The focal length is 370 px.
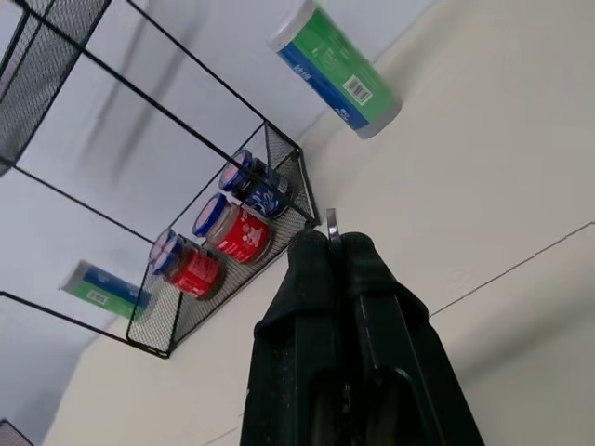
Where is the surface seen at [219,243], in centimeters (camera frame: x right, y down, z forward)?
(-8.4, 2.5, 41.8)

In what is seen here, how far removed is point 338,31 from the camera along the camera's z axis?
1.153 ft

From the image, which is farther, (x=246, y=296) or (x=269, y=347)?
(x=246, y=296)

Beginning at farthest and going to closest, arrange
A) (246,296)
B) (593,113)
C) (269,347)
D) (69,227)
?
(69,227) → (246,296) → (593,113) → (269,347)

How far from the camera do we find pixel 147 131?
0.549m

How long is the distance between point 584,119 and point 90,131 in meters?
0.587

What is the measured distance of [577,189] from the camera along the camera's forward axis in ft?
0.684

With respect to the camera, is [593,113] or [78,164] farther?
[78,164]

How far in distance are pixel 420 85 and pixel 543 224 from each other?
0.766 feet

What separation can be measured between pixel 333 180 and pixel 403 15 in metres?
0.249

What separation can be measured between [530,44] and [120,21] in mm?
461

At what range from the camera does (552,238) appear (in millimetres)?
204

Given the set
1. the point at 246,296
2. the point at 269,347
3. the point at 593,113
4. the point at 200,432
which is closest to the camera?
the point at 269,347

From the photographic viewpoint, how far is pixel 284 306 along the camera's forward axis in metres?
0.067

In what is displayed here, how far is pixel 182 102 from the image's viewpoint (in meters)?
0.525

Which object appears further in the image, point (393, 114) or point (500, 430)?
point (393, 114)

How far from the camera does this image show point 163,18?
461 millimetres

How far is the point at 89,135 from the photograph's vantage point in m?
0.549

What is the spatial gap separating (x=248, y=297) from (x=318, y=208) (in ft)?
0.421

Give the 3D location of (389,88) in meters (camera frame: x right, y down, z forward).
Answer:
(0.101, -0.141, 0.385)

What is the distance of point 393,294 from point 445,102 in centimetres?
32.9

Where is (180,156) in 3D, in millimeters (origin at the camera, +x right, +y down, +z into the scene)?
(-176, -103, 573)

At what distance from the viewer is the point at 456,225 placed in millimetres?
258
